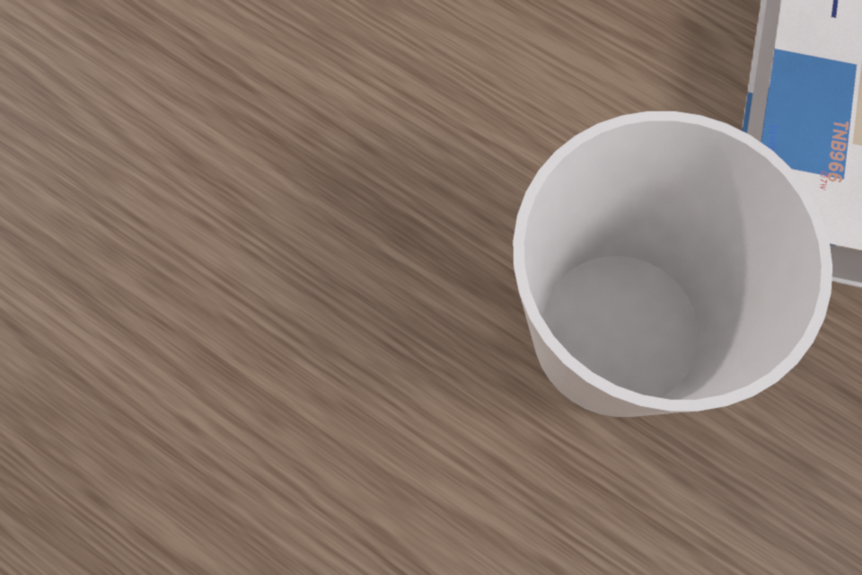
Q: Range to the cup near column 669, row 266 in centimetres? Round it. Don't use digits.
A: thirty-five centimetres
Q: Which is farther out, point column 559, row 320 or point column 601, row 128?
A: point column 559, row 320
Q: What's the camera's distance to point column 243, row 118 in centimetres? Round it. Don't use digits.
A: thirty-seven centimetres
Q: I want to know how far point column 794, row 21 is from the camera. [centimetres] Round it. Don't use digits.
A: thirty-five centimetres
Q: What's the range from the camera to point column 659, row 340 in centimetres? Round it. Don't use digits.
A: thirty-four centimetres
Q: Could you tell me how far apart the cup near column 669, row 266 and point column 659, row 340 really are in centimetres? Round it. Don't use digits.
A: three centimetres
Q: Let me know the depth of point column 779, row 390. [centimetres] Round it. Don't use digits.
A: thirty-four centimetres
